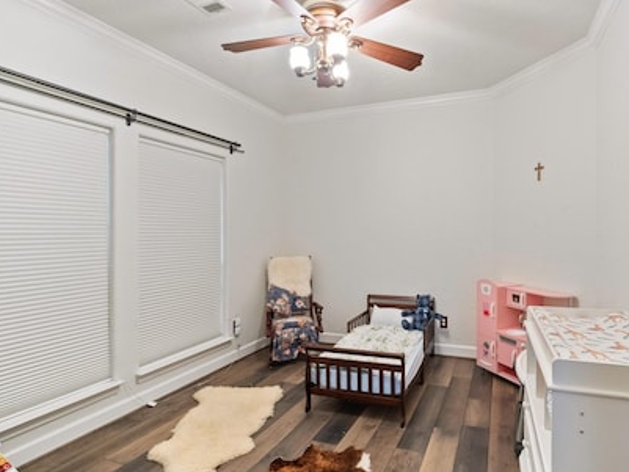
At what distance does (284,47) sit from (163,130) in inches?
45.9

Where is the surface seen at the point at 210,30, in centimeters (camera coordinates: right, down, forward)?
(-65, -141, 260)

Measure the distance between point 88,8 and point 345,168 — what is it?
8.01 ft

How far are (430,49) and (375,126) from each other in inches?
53.1

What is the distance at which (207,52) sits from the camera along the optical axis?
2940mm

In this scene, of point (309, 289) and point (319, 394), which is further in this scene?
point (309, 289)

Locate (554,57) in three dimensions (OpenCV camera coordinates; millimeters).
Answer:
(1950, -1448, 2489)

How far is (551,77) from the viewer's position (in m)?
2.57

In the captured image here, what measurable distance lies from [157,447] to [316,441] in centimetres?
94

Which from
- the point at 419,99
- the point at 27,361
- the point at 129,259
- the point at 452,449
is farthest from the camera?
the point at 419,99

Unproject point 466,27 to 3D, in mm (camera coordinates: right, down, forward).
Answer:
(1062, -1431, 2232)

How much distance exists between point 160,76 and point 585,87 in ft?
10.8

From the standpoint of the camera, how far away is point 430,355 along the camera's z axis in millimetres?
3527

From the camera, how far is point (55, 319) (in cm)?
253

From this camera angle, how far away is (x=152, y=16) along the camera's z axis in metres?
2.52

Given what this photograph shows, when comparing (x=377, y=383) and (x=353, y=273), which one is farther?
(x=353, y=273)

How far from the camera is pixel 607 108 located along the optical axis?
76.4 inches

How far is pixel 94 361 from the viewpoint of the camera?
272 centimetres

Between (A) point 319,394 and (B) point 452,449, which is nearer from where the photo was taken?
(B) point 452,449

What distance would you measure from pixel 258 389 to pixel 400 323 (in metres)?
1.40

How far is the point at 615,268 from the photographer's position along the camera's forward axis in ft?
5.99

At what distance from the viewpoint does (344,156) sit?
408 cm

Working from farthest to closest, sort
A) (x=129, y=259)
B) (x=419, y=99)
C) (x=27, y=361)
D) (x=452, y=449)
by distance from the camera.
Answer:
(x=419, y=99) > (x=129, y=259) > (x=27, y=361) > (x=452, y=449)
